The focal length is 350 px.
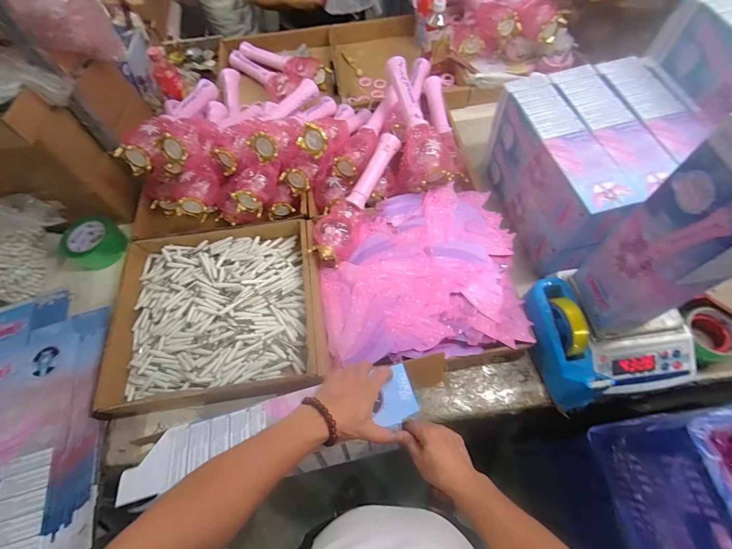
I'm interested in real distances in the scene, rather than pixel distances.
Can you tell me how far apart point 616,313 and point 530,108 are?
0.40 meters

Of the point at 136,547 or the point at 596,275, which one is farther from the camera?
the point at 596,275

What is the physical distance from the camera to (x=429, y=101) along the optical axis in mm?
894

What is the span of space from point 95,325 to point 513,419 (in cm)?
126.5

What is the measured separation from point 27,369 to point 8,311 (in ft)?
0.50

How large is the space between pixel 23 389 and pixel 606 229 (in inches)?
39.78

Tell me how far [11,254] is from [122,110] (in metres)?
0.39

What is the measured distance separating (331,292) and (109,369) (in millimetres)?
431

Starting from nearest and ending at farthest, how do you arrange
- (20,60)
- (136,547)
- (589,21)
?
1. (136,547)
2. (20,60)
3. (589,21)

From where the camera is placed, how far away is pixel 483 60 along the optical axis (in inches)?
40.59

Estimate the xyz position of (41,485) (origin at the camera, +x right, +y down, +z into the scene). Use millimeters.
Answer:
(-474, 309, 506)

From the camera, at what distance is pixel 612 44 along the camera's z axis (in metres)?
0.95

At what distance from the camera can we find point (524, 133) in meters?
0.66

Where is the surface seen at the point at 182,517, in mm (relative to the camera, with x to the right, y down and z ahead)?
(-166, 220, 313)

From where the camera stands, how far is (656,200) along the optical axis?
43.5 cm

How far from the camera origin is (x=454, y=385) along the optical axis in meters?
0.62

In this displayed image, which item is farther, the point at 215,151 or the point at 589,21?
the point at 589,21

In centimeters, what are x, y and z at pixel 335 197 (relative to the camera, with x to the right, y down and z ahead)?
(-7.0, -17.4, 78.0)

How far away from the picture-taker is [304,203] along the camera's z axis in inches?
30.72

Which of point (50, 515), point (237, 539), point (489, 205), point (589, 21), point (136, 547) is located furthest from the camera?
point (237, 539)

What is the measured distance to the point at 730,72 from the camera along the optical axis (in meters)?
0.57

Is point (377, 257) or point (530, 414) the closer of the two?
point (377, 257)

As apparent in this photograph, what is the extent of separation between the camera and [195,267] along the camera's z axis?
73.7 cm
